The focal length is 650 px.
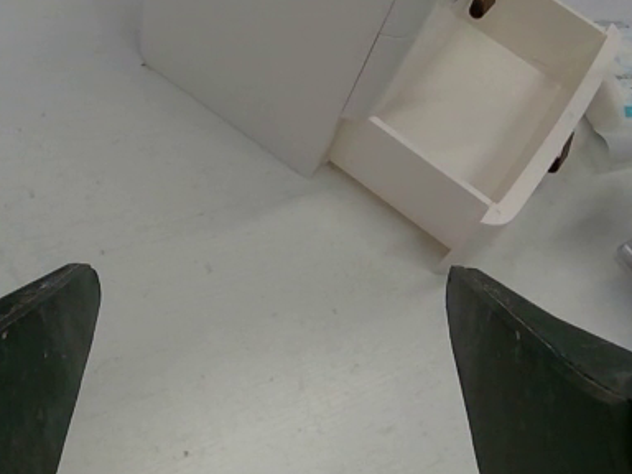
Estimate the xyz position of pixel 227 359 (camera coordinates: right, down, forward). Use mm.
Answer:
(-55, 76, 405)

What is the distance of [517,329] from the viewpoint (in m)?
0.105

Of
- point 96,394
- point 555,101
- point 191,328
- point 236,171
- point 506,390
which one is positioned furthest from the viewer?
point 555,101

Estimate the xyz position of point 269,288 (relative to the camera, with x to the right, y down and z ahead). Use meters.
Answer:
(-0.032, 0.034, 0.435)

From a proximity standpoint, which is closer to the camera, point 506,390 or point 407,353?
point 506,390

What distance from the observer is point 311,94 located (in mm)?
416

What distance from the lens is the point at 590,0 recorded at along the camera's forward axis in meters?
0.692

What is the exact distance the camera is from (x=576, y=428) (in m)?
0.084

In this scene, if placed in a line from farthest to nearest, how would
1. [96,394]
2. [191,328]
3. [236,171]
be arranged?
[236,171] > [191,328] > [96,394]

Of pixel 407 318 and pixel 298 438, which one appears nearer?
pixel 298 438

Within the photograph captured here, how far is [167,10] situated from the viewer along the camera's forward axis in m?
0.435

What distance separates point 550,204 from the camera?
1.755ft

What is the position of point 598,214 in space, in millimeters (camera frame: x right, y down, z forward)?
(234, -19, 543)

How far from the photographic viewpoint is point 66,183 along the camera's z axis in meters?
0.432

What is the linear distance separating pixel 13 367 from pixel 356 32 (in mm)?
298

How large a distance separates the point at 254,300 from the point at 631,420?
36.6 centimetres

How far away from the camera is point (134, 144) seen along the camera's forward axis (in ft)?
1.513

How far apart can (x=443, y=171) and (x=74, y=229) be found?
244 mm

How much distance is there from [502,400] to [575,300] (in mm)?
415

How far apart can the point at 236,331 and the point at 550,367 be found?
0.336m

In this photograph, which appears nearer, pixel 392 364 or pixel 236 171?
pixel 392 364

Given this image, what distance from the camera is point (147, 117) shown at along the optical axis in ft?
1.556

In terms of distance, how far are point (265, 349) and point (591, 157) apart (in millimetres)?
349
